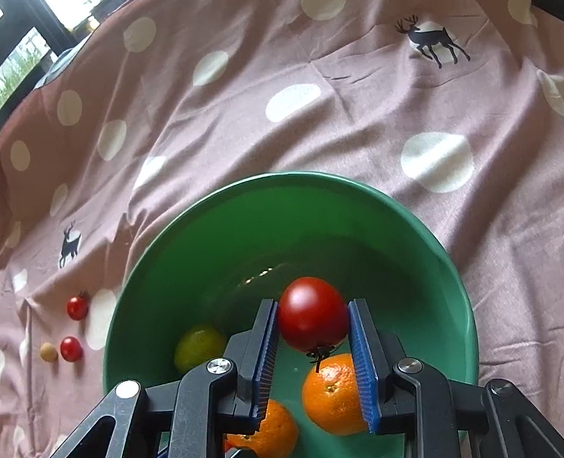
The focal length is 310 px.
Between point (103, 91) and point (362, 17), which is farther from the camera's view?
point (103, 91)

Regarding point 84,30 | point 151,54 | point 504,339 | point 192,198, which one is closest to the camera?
point 504,339

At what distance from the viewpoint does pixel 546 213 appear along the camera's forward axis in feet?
0.57

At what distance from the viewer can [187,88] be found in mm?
422

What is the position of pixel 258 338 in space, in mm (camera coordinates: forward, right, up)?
(93, -8, -34)

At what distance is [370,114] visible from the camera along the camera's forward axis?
27.9 centimetres

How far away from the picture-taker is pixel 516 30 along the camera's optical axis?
0.26 meters

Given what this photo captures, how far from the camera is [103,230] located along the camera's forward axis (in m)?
0.37

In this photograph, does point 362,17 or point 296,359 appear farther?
point 362,17

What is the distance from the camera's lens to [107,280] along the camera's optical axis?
0.31m

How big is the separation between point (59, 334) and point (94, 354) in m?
0.10

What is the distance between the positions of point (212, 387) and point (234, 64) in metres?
0.44

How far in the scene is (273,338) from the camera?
0.10m

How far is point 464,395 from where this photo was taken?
66mm

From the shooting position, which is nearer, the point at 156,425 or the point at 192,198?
the point at 156,425

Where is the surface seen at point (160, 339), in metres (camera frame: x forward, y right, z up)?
(0.200, -0.088, -0.078)

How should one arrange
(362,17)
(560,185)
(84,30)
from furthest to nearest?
(84,30), (362,17), (560,185)

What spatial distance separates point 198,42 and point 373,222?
43.6 centimetres

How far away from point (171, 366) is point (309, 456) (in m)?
0.12

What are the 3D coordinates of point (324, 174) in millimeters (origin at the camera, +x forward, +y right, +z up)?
(159, 22, 29)

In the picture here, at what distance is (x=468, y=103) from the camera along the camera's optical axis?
0.832 feet

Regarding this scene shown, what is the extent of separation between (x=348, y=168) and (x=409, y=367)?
205 mm

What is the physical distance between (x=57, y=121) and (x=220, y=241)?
539mm
